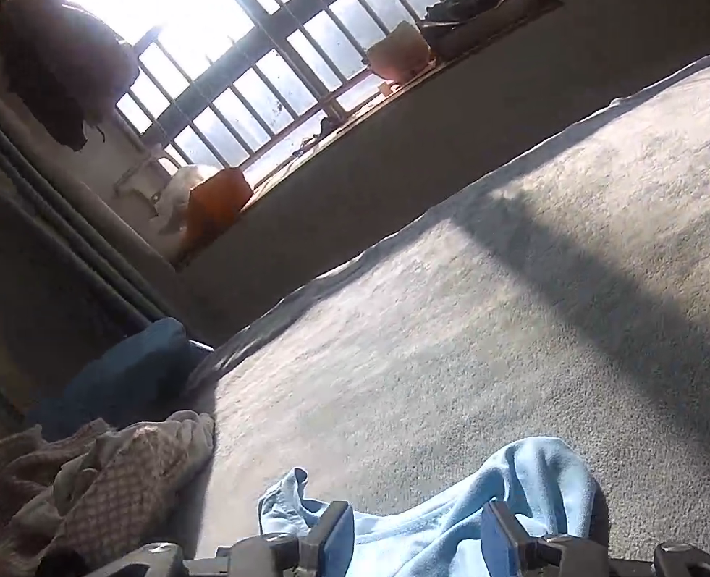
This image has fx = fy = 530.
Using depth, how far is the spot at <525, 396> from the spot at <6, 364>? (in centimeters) 150
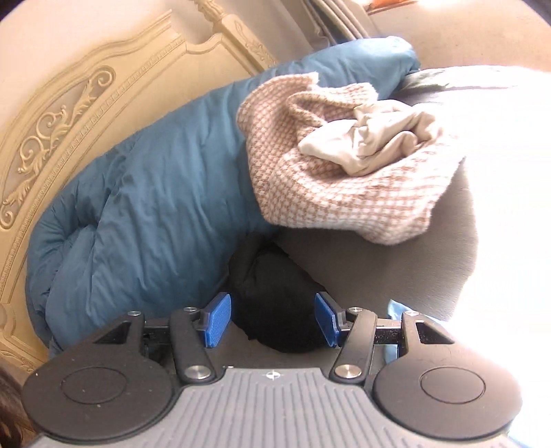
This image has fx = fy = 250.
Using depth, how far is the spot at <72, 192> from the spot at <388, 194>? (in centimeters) 69
